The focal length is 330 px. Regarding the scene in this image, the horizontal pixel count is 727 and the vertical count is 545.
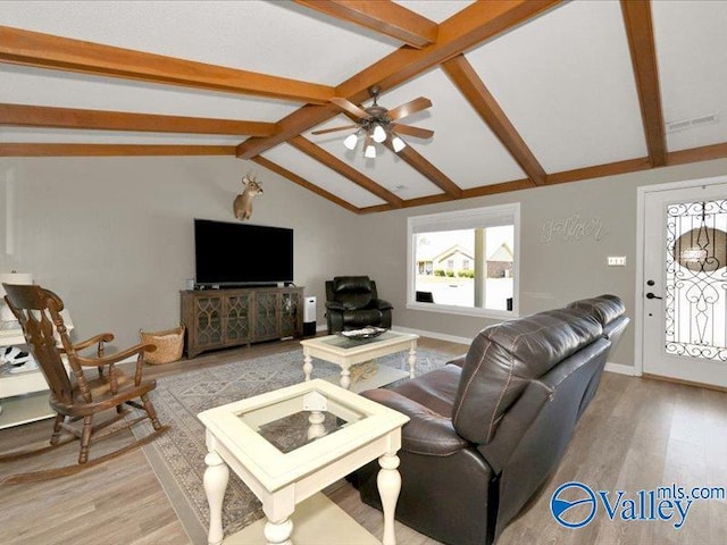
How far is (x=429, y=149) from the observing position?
416 centimetres

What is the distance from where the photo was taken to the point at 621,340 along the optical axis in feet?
12.4

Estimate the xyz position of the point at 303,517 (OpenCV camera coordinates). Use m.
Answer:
(-0.27, 1.11, 1.50)

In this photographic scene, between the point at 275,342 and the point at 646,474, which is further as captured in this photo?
the point at 275,342

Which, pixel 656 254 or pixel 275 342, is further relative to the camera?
pixel 275 342

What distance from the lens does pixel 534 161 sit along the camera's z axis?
3.94 meters

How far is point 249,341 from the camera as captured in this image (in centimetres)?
470

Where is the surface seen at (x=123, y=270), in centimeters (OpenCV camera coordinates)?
(-301, -2, 413)

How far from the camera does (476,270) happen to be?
19.6ft

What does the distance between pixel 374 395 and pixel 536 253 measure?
369cm

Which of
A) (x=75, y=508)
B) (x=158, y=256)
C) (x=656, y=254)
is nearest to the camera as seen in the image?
(x=75, y=508)

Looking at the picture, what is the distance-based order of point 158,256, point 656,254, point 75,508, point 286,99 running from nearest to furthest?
point 75,508 → point 286,99 → point 656,254 → point 158,256

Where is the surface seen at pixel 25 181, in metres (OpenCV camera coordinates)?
(-3.61, -0.98, 3.52)

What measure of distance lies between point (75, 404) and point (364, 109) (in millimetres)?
2839

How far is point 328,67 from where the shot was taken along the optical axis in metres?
2.84

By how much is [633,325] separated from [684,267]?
30.3 inches

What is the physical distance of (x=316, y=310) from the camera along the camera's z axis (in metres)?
5.88

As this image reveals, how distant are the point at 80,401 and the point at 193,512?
42.2 inches

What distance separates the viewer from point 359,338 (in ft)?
11.0

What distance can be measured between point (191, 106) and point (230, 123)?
1.80 ft

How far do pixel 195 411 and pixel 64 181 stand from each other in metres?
3.15

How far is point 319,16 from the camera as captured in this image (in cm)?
222

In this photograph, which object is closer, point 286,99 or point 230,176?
point 286,99
